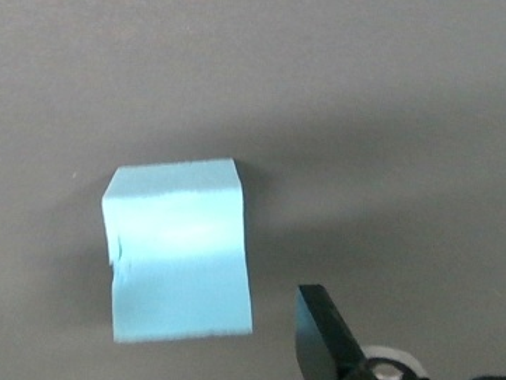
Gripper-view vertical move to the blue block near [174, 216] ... up
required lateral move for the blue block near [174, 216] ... right
